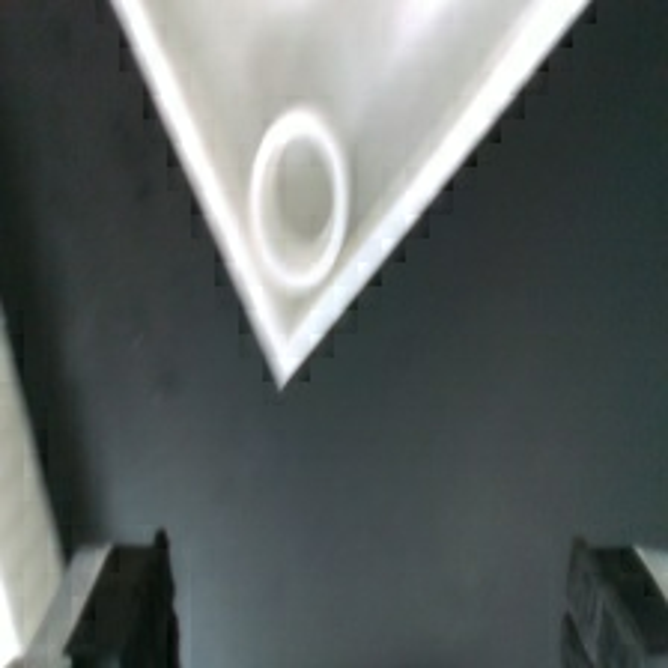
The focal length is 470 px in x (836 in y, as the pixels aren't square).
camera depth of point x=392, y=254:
0.187 metres
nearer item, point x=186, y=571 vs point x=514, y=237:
Point x=514, y=237
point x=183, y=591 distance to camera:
0.216 metres
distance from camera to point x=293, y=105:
0.177 metres
